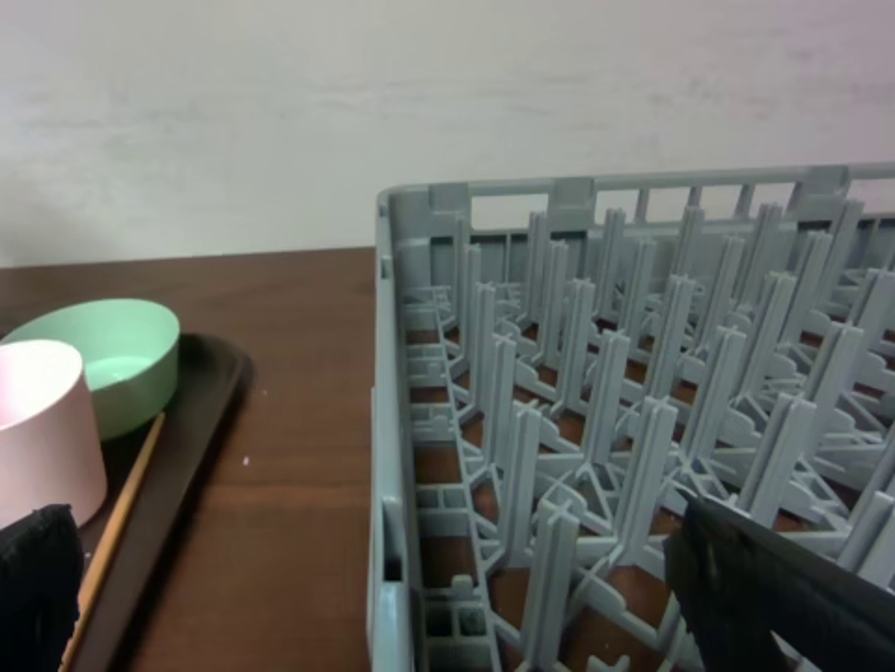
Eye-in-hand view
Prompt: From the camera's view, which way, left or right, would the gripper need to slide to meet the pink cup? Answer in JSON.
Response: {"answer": "left"}

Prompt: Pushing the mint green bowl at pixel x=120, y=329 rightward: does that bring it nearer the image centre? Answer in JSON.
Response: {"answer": "yes"}

